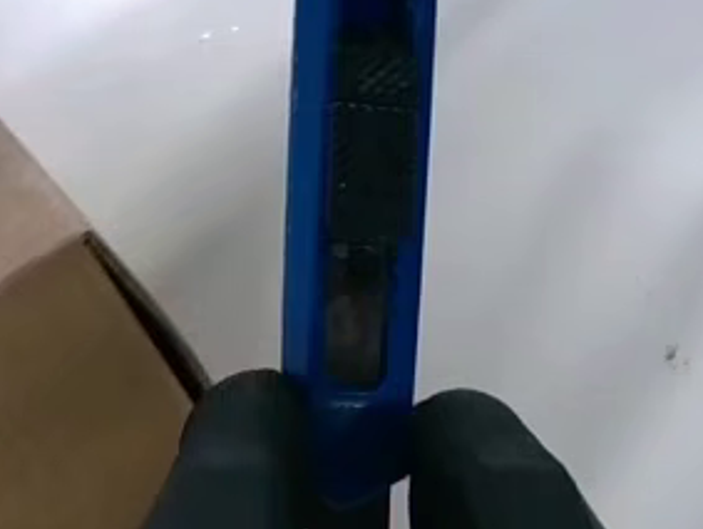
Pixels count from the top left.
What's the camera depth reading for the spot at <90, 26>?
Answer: roughly 0.255 m
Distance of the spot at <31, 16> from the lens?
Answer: roughly 0.260 m
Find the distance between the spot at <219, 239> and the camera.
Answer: roughly 0.199 m
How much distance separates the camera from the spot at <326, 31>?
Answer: roughly 0.098 m
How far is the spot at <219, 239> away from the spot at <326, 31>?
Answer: roughly 0.106 m
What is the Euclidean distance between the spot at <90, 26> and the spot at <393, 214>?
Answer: roughly 0.181 m
